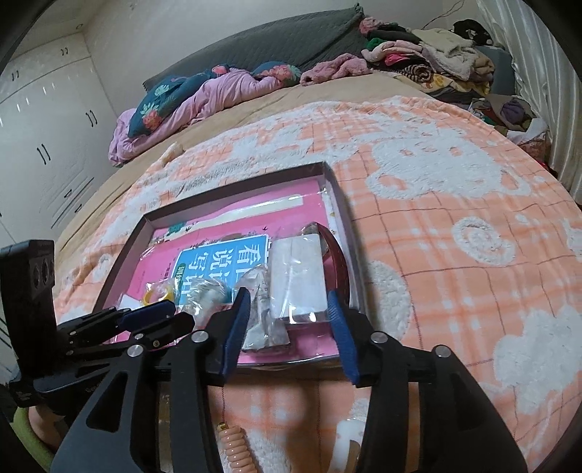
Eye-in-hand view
I'm about to grab the white packet at 298,281. How wide is it? [millimeters] No need to be exact. Don't use digits. -> Forty-two millimetres
Please tell me the depth of the red strap at 336,251 as seen from the camera. [millimeters] No need to be exact. Don't use digits. -> One hundred sixty-nine millimetres
Depth estimate for the orange-and-white checked blanket at 454,218, please. [millimeters] No need to be exact. Don't use digits. -> One hundred eighty-six millimetres
What distance separates the box at 342,218 from the camera? [millimeters] No need to be exact. Don't use digits. -> Two hundred four millimetres
